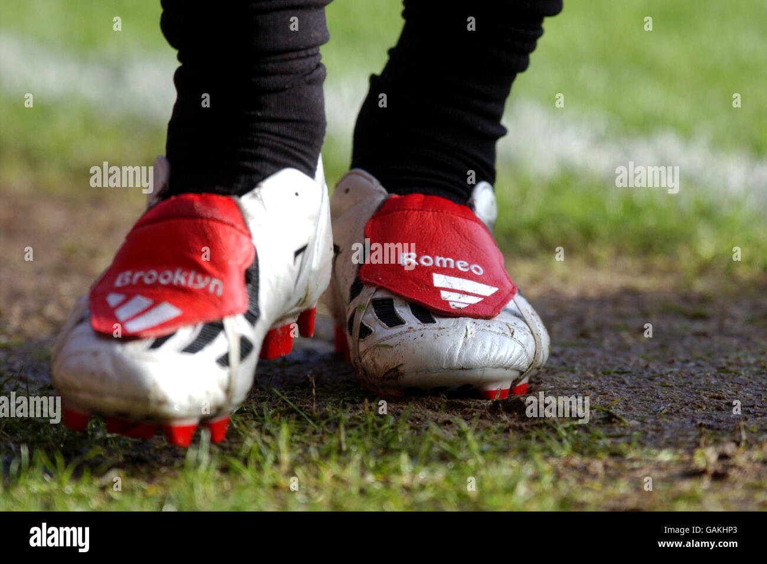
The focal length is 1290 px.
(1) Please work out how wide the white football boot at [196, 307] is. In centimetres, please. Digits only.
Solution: 10.2
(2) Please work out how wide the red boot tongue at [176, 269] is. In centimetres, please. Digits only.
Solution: 6.8
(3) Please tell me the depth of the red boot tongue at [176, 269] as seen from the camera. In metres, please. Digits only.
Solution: 0.708
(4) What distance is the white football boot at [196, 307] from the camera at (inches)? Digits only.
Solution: 27.3
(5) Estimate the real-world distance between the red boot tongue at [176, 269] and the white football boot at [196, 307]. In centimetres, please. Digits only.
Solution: 2.8
